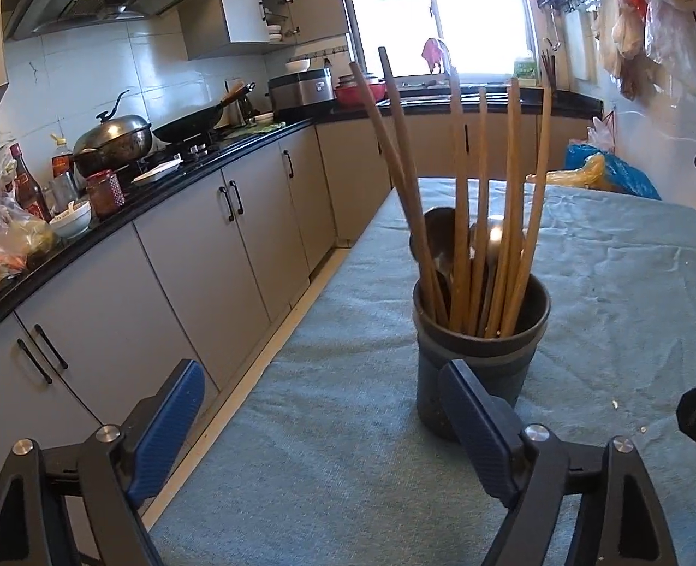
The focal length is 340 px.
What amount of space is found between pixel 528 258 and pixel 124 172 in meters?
1.11

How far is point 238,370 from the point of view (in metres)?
1.20

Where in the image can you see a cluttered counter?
[53,217]

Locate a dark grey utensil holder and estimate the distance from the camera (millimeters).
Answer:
(479, 343), 153 millimeters

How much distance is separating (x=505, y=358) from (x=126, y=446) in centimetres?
16.2

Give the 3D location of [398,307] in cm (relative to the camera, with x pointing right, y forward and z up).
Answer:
(5.1, 33.7, -2.5)

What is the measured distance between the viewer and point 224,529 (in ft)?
0.54

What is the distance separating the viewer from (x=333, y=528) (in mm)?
165

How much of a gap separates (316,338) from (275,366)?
0.05 metres

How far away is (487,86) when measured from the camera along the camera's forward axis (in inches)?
62.43

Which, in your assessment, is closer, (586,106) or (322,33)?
(586,106)

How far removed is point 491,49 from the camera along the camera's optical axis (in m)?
1.54

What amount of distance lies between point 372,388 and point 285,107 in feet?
5.40

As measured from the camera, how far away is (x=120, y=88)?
101.0cm

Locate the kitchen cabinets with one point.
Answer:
[195,255]

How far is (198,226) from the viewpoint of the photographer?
951 mm

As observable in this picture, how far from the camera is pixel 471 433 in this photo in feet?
0.29

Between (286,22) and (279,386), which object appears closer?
(279,386)

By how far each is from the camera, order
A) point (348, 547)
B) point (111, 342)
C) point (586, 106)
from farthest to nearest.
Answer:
point (586, 106) → point (111, 342) → point (348, 547)

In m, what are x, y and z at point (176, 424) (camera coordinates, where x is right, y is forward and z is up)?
(-0.050, 0.085, -0.043)
